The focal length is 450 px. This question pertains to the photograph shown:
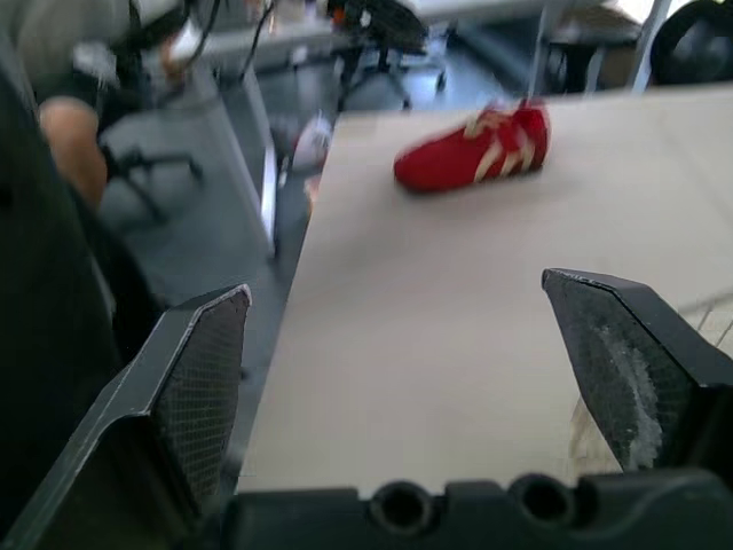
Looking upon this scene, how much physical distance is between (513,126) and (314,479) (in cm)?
36.0

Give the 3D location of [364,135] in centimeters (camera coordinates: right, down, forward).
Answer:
(-0.6, -17.9, 57.2)

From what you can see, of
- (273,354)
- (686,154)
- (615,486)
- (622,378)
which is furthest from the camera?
(686,154)

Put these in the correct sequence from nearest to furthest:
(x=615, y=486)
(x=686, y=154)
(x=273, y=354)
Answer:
(x=615, y=486), (x=273, y=354), (x=686, y=154)

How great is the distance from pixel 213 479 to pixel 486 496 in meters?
0.048

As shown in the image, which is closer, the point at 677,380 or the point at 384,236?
the point at 677,380

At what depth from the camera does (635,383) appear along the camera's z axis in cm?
7.1

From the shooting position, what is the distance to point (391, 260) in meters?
0.404

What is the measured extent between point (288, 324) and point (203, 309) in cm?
28.9

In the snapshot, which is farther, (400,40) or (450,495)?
(400,40)

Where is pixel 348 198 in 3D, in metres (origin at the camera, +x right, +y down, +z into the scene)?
(-0.023, -0.083, 0.482)

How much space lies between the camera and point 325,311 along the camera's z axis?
36.9 centimetres

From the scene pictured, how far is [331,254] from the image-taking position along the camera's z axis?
0.420 m

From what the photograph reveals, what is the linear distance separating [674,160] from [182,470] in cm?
54.5

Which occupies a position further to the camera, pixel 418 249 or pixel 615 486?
pixel 418 249

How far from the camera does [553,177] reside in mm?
464

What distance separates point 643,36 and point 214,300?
4.885 ft

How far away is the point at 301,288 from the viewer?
0.393 metres

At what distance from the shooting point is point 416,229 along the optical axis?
1.416 ft

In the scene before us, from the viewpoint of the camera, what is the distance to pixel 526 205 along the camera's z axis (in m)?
0.437

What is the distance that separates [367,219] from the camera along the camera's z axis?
1.487 feet

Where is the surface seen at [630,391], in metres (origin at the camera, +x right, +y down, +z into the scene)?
(0.042, 0.019, 0.072)

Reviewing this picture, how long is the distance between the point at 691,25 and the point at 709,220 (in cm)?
87.1
